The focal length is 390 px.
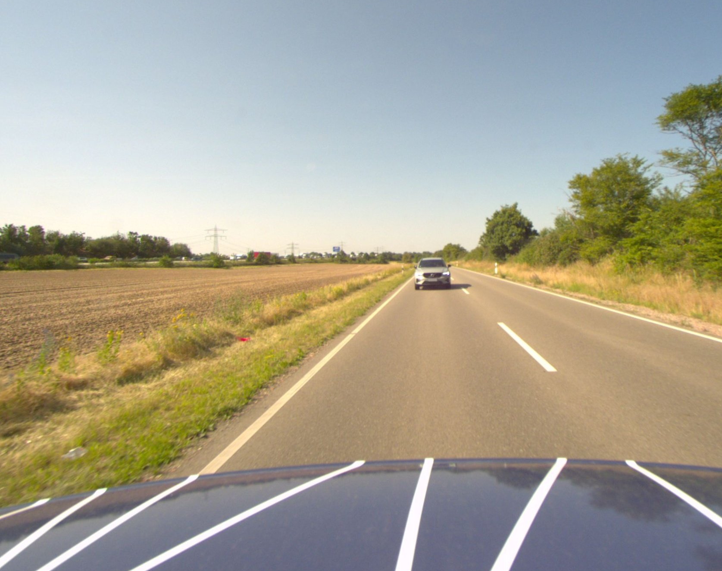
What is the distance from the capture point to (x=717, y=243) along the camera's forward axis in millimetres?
9918

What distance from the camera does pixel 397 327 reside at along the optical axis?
9844 mm

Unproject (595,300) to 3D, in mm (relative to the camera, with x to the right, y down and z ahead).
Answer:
(8633, 579, 13127)

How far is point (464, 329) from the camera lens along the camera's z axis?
8.98 meters

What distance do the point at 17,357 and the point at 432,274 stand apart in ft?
47.2

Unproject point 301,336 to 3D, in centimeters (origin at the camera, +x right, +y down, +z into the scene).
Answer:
(-122, 114, 946)

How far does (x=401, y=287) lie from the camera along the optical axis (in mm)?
23659

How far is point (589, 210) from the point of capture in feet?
66.7

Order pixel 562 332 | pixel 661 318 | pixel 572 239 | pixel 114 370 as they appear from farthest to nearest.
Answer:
pixel 572 239 → pixel 661 318 → pixel 562 332 → pixel 114 370

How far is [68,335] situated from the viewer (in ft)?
40.4

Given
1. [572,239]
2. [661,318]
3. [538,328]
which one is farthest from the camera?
[572,239]

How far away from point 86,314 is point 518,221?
40.1 meters

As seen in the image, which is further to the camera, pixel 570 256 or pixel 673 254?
pixel 570 256

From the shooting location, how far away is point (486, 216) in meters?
47.6

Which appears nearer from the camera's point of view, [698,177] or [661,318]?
[661,318]

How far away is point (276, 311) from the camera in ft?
39.3

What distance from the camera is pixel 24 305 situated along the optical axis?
20951 millimetres

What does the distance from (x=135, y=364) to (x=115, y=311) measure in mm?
11952

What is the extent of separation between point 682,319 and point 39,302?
26844 mm

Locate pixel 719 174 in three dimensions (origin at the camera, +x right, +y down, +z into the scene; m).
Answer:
(10.93, -3.37, 10.04)

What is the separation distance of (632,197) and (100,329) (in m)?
23.5

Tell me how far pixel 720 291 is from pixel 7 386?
14.6 meters

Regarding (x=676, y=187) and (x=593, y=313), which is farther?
(x=676, y=187)
